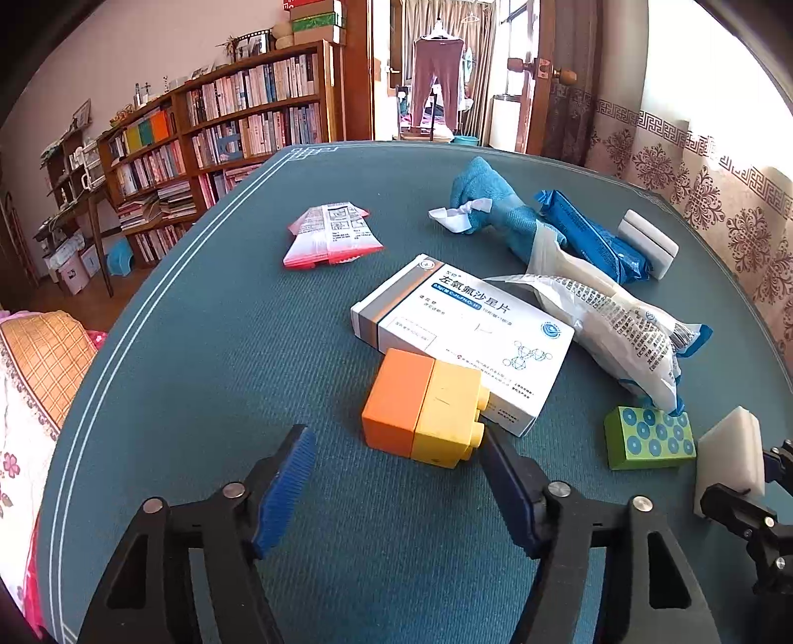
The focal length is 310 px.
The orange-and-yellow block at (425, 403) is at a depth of 10.4 cm.
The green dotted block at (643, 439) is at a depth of 10.7 cm.
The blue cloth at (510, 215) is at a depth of 19.4 cm.
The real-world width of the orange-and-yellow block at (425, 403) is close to 4.2 cm.
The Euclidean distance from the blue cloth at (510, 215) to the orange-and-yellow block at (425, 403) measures 16.2 cm.
